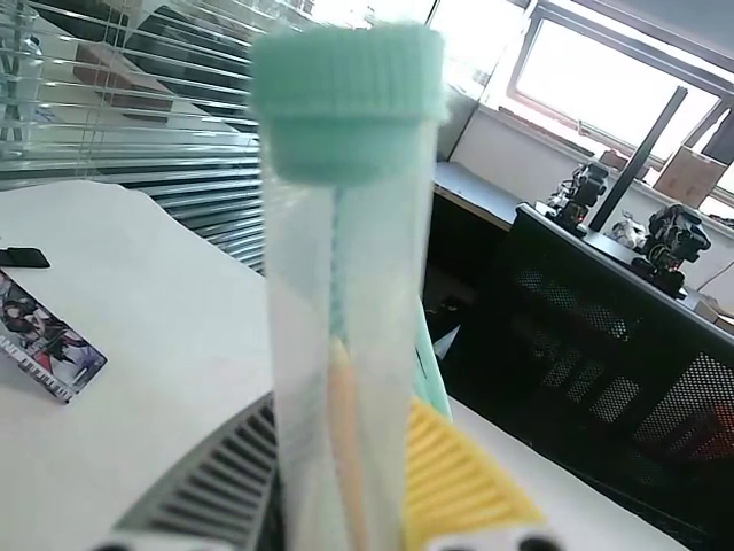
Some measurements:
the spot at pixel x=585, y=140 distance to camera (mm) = 2002
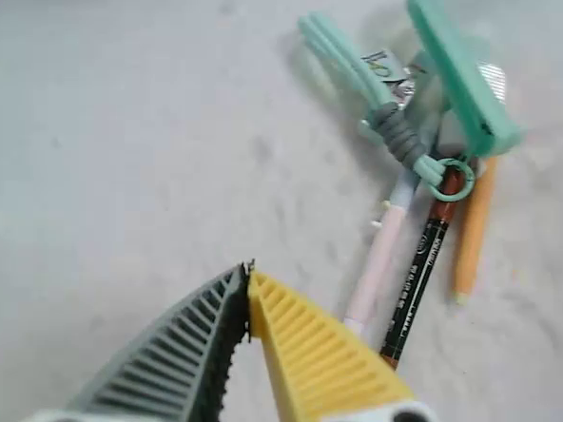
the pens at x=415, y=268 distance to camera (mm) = 215
